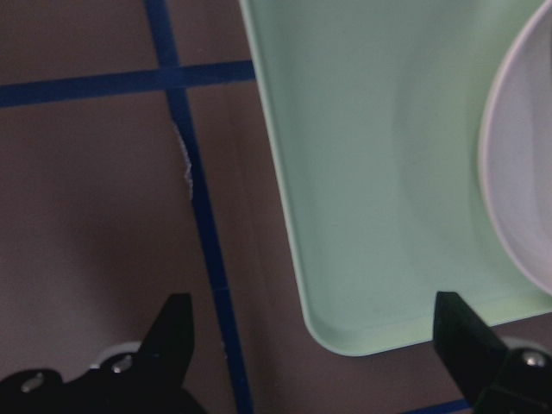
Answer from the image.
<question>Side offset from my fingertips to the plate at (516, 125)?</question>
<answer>118 mm right</answer>
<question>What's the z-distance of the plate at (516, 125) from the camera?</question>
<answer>227 mm</answer>
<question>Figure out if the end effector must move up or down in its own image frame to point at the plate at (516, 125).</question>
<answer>Up</answer>
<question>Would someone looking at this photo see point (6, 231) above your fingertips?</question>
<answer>Yes</answer>
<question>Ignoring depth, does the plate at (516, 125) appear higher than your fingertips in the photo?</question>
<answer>Yes</answer>
